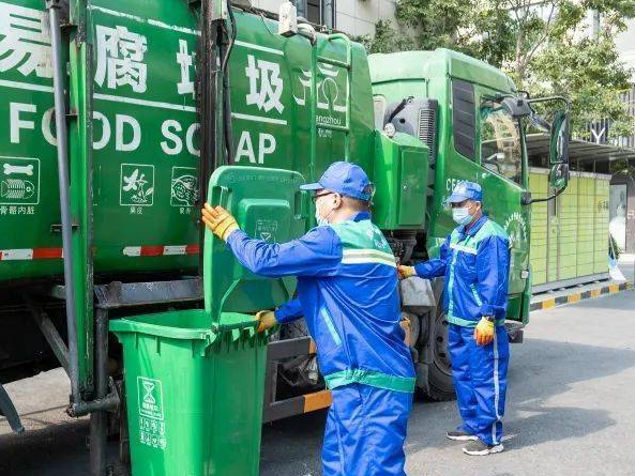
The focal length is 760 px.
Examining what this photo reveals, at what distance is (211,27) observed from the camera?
405cm

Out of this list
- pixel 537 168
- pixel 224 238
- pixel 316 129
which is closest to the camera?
pixel 224 238

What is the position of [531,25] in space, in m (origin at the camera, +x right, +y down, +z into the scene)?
(3.63, -3.63, 13.65)

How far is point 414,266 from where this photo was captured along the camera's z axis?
532 cm

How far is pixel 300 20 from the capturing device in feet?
16.0

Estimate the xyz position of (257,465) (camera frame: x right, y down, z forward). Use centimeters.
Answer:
(-29, 110, 361)

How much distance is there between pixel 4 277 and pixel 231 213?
1.08 metres

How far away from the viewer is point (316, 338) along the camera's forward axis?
122 inches

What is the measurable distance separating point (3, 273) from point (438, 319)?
393 cm

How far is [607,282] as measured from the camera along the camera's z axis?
1652cm

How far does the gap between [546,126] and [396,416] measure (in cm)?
500

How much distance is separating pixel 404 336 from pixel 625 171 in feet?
52.3

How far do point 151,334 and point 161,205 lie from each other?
2.72 ft

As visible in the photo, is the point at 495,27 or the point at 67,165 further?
the point at 495,27

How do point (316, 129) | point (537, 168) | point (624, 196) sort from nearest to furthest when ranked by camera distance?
point (316, 129) → point (537, 168) → point (624, 196)

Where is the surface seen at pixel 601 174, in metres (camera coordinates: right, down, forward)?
(6.01, -1.32, 16.96)

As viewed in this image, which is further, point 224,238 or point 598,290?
point 598,290

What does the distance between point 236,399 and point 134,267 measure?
3.00 feet

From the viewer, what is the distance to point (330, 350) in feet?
9.81

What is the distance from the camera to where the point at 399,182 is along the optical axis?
559 centimetres

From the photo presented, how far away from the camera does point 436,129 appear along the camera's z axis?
617 cm

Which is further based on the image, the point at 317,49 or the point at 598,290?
the point at 598,290

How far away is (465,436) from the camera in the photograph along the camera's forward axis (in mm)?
5332
